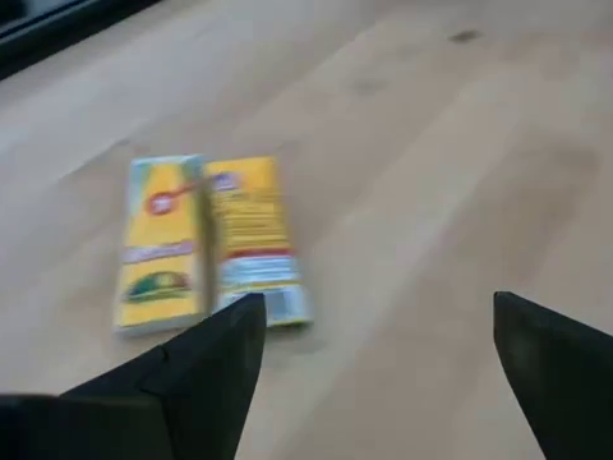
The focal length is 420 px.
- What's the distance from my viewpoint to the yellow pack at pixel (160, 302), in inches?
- approximately 6.5 in
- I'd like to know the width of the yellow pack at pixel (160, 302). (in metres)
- approximately 0.034 m
